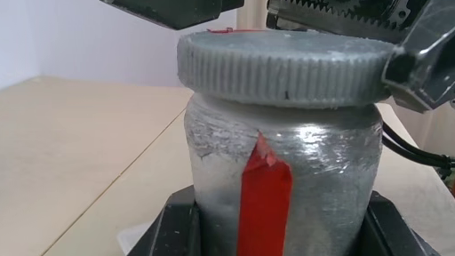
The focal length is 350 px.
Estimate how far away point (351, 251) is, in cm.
7.5
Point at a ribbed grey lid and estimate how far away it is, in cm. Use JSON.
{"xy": [278, 68], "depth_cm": 5.7}
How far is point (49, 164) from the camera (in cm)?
39.0
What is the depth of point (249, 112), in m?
0.062
